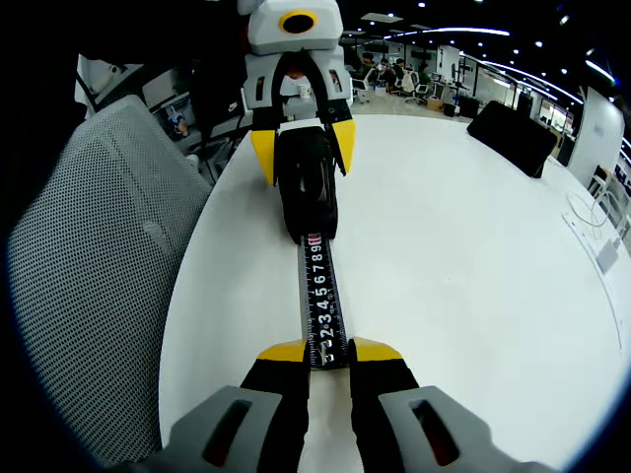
Of the spot at pixel x=253, y=313 and the spot at pixel x=215, y=135, which lies nearer to the camera?
Pretty sure it's the spot at pixel x=253, y=313.
Quick check: how far is the spot at pixel x=176, y=220 from the spot at pixel x=215, y=135?
The distance is about 871 mm.
Need depth of the spot at pixel x=365, y=101 from the camera.
The depth is 3408 mm.
ok so the spot at pixel x=282, y=309 and the spot at pixel x=339, y=218, which one is further away from the camera in this shot
The spot at pixel x=339, y=218 is the farther one.
Please estimate how far the spot at pixel x=339, y=218 lies from the spot at pixel x=282, y=309.
roughly 104 mm
Give the 3D distance separating the spot at pixel x=253, y=313 and the spot at pixel x=217, y=185.
The distance is about 219 mm.
What's the depth to the spot at pixel x=217, y=185?
Roughly 275 mm from the viewpoint.
